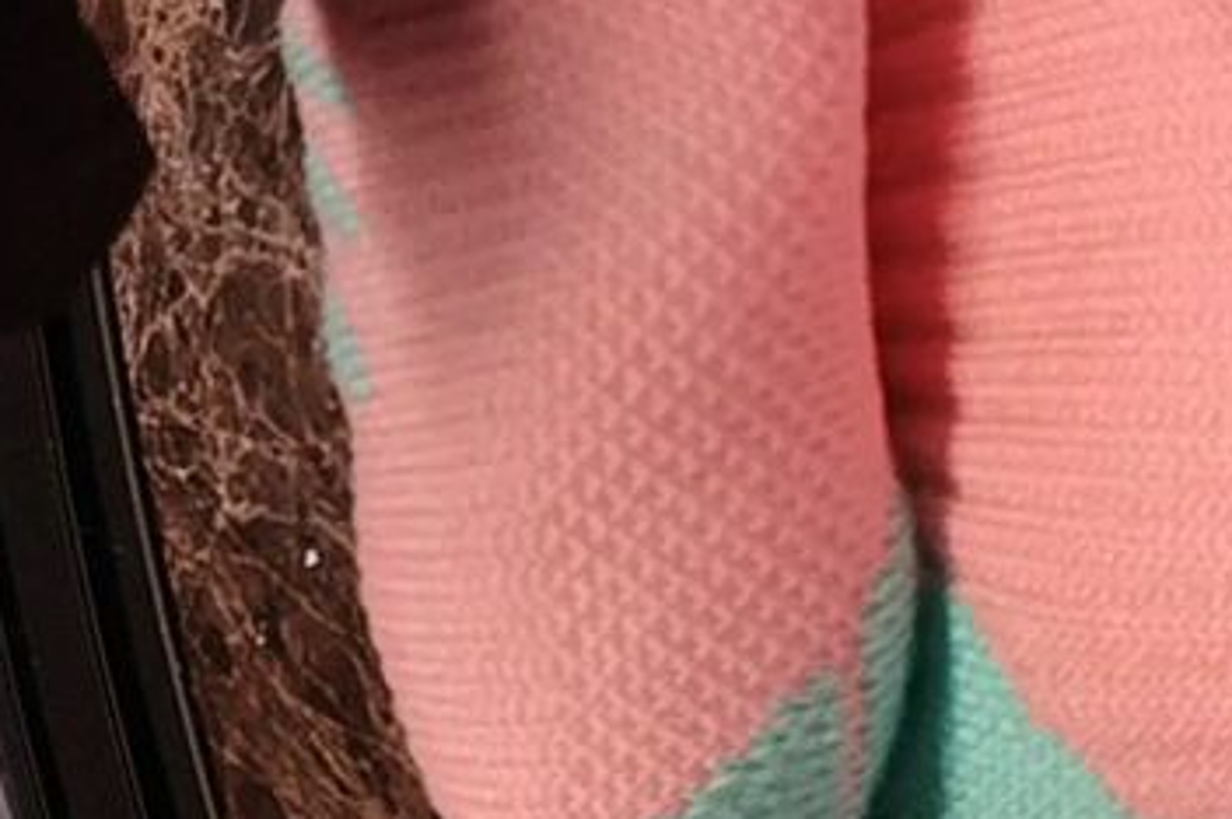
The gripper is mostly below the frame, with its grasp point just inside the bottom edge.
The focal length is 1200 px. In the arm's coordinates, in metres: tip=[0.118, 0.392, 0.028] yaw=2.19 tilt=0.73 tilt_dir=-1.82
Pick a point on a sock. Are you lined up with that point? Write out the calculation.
Sock: at (572, 29)
Spot straight below the gripper: (617, 811)
Error right in the image ≈ 0.005 m, ignoring height (the point only appears left of the landing spot because of the viewpoint)
Error up in the image ≈ 0.050 m
Image right, in the arm's axes = (cos(yaw), sin(yaw)) = (cos(2.19), sin(2.19)) = (-0.580, 0.814)
Image up, in the arm's axes = (-sin(yaw), cos(yaw)) = (-0.814, -0.580)
Move = error right * image right + error up * image up = 0.005 * (-0.580, 0.814) + 0.050 * (-0.814, -0.580) = (-0.044, -0.025) m
New position = tip + move = (0.118, 0.392) + (-0.044, -0.025) = (0.074, 0.367) m
Distance to move = sqrt((-0.044)^2 + (-0.025)^2) = 0.051 m
Lined up (within 0.02 m)? 0.051 >= 0.02, so no
